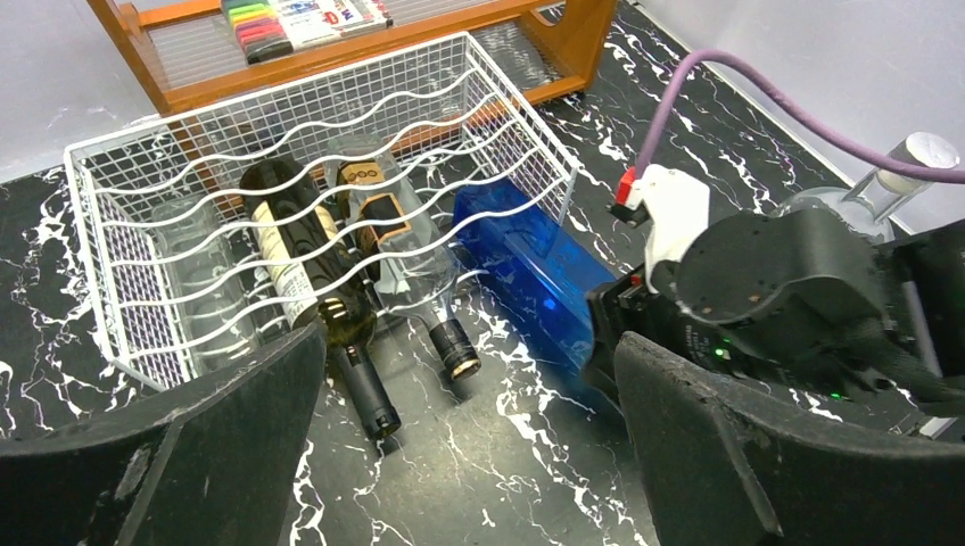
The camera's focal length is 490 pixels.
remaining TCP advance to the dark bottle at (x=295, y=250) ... 21 centimetres
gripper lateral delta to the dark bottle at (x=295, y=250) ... left 16 centimetres
